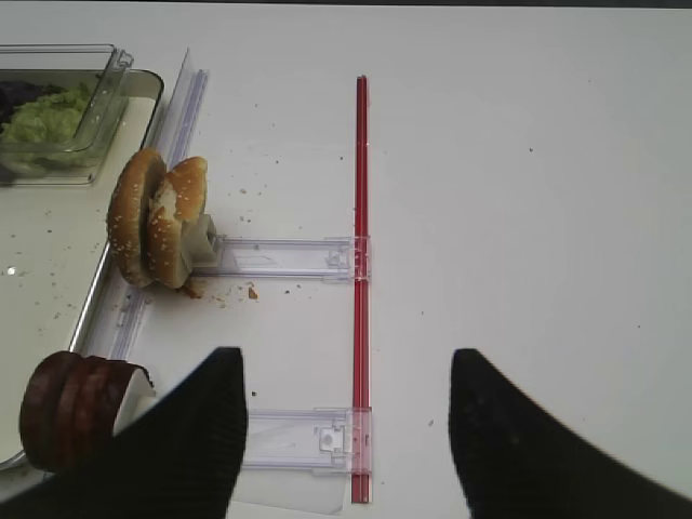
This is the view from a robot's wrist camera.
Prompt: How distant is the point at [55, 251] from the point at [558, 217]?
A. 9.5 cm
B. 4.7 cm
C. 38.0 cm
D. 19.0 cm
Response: C. 38.0 cm

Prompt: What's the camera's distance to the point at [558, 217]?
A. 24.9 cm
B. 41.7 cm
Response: B. 41.7 cm

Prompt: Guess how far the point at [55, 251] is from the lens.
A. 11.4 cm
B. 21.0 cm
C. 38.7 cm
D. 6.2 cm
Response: C. 38.7 cm

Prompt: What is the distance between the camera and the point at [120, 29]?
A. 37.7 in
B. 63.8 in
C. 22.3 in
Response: C. 22.3 in

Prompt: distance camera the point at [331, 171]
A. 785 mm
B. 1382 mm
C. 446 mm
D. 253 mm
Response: C. 446 mm

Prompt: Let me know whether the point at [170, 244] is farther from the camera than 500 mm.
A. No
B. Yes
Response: A. No

